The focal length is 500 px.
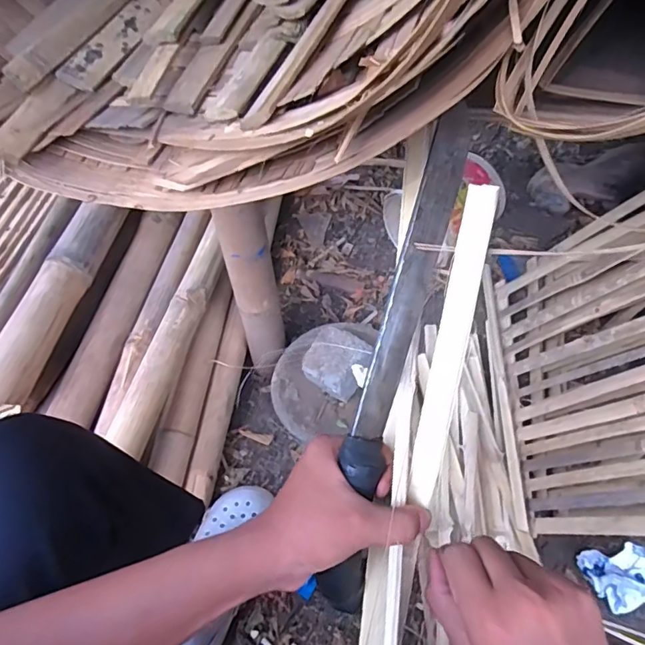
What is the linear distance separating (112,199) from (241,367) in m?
0.62

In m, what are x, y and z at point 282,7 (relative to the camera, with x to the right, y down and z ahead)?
(-0.031, -0.242, 0.381)

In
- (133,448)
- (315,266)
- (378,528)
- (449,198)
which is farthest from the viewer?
(315,266)

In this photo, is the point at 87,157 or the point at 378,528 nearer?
the point at 378,528

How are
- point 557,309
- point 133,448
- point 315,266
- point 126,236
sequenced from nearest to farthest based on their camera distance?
point 133,448 < point 557,309 < point 126,236 < point 315,266

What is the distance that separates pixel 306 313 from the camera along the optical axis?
1054 mm

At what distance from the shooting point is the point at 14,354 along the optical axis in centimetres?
74.1

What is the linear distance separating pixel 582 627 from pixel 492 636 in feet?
0.17

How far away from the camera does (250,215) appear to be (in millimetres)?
677

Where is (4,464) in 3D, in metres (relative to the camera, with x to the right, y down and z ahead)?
(-0.252, 0.113, 0.394)

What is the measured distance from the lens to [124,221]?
3.130 feet

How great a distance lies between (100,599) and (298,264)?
87.9 cm

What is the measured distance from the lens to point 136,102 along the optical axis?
35.5cm

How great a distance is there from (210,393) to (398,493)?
630 millimetres

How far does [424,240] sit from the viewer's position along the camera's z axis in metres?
0.36

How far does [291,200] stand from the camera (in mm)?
1210

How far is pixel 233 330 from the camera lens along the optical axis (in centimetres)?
97.3

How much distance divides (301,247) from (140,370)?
0.49m

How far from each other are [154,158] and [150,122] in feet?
0.09

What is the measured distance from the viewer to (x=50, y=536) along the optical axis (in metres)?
0.39

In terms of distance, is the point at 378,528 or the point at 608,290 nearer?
the point at 378,528

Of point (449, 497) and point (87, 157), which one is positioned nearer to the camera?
point (87, 157)

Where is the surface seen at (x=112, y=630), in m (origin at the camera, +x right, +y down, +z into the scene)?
(-0.125, 0.184, 0.296)
